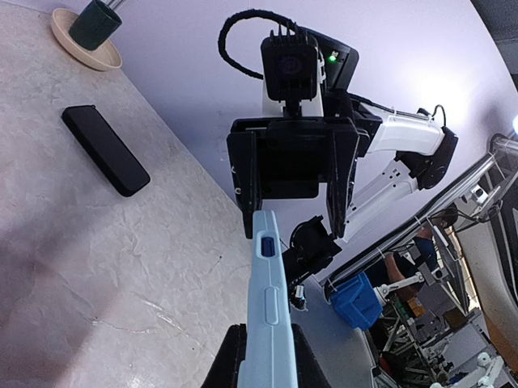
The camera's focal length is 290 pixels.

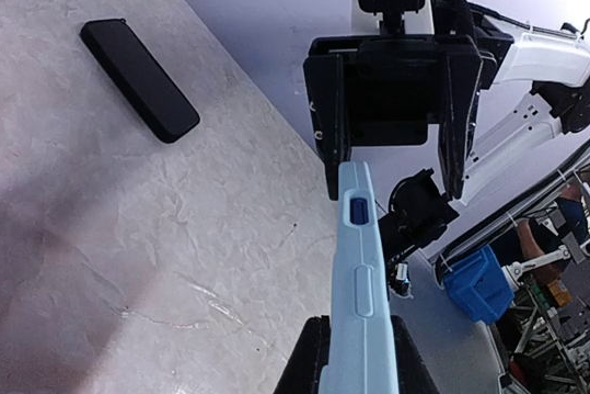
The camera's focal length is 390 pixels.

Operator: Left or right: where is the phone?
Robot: left
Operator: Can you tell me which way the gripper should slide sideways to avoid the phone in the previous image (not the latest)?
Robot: right
